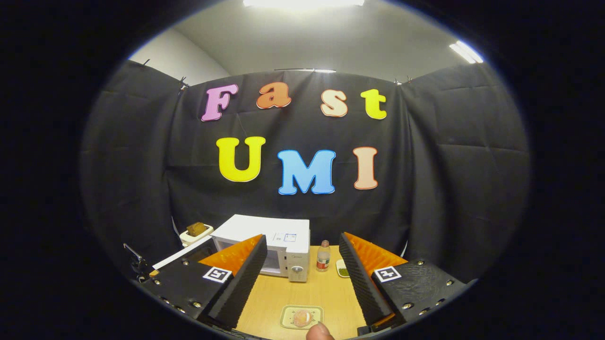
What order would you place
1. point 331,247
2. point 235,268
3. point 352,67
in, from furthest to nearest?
point 352,67
point 331,247
point 235,268

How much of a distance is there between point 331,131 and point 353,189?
41.2 cm

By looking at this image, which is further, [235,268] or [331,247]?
[331,247]

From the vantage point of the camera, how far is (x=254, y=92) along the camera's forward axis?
0.832m

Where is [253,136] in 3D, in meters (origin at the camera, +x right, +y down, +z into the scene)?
(-0.298, -0.247, 0.836)

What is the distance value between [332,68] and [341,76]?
67.16 inches

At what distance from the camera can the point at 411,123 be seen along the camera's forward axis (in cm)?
79.3

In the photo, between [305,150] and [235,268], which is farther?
[305,150]

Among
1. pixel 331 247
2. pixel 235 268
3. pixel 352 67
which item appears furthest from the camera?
pixel 352 67

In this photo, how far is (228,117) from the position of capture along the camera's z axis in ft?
2.704

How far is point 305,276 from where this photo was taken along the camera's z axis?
0.457 meters

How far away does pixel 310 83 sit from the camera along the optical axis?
2.777 ft

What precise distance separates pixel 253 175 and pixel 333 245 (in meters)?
0.695

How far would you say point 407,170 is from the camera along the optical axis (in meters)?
0.812

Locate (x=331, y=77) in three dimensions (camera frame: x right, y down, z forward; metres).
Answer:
(0.197, -0.775, 0.860)

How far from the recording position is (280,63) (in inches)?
75.10

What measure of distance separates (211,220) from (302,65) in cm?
278.6

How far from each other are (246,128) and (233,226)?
0.628m

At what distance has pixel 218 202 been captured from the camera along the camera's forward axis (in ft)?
2.739

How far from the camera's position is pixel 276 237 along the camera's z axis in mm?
522

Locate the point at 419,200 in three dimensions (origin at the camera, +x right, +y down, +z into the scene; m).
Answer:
(0.685, 0.184, 0.684)

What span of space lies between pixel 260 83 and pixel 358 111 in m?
0.693

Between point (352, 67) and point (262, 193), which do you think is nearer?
point (262, 193)
